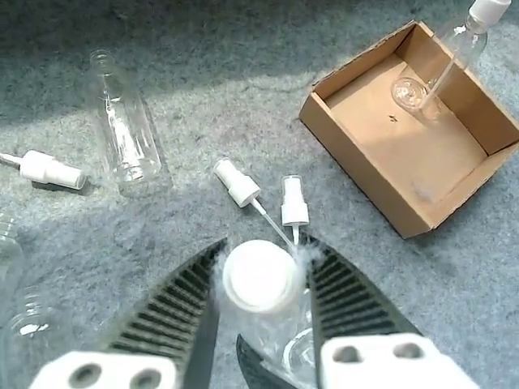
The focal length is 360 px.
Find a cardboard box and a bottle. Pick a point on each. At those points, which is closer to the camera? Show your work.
Cardboard box: pixel (418, 168), depth: about 35.7 cm
Bottle: pixel (464, 36), depth: about 30.2 cm
Comparison: 30.2 < 35.7
Closer to the camera: bottle
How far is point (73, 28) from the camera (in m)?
0.34
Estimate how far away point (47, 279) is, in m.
0.27
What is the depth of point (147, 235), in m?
0.29
